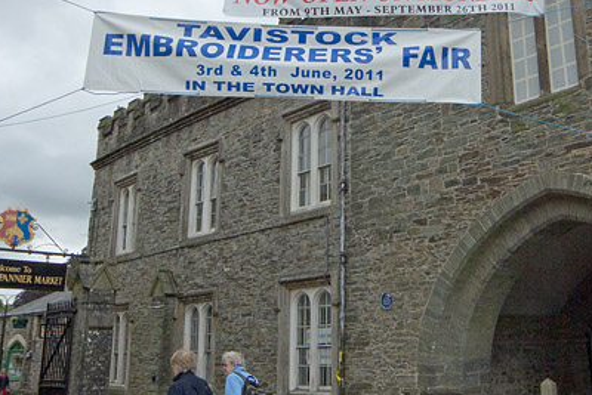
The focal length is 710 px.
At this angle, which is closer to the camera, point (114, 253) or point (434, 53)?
point (434, 53)

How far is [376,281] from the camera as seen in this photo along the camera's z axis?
12.2 metres

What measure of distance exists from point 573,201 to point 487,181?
56.5 inches

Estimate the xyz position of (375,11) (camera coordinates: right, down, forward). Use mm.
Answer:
(967, -2285, 8506)

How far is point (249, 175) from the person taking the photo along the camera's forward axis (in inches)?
631

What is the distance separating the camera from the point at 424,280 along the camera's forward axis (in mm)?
11360

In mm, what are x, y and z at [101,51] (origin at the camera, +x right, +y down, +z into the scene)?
(-2034, -1563, 7785)

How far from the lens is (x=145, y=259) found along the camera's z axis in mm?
19508

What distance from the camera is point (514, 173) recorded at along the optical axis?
33.4ft

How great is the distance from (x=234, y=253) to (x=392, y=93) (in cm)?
883

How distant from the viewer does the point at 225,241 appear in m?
16.3

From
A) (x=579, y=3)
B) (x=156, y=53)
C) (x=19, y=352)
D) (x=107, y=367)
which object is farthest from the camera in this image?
(x=19, y=352)

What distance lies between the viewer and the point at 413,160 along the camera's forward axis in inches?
471

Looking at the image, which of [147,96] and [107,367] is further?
[147,96]

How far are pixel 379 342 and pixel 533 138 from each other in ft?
14.3

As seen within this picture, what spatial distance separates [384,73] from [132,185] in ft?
47.4

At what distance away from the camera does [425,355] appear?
11.1m

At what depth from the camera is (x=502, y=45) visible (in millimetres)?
10919

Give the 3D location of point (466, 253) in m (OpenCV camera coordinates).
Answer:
(2.62, 0.87, 10.67)

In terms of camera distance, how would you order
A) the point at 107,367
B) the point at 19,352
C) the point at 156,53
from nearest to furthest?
the point at 156,53
the point at 107,367
the point at 19,352

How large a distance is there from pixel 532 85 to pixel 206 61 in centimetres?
531

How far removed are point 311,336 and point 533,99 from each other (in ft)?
20.7

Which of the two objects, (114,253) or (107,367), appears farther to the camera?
(114,253)
